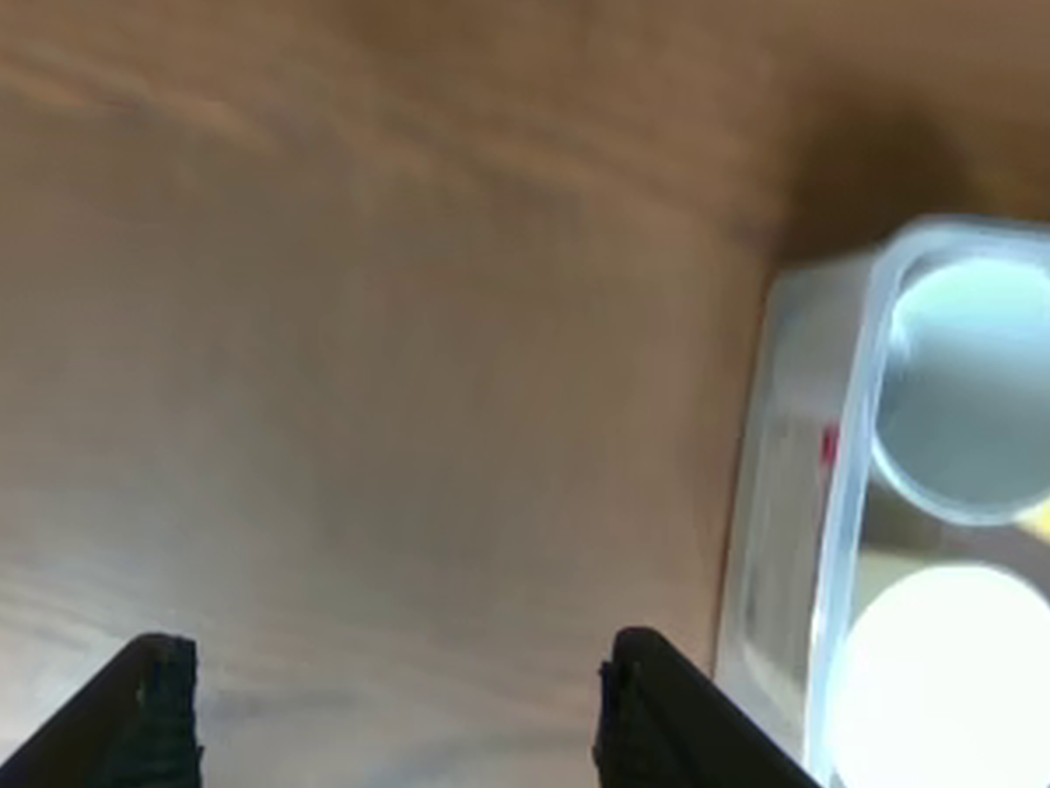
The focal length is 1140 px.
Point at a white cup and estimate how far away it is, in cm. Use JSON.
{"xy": [999, 348], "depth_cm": 35.4}
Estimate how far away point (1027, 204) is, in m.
0.421
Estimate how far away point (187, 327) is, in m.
0.388
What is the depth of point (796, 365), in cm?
37.3
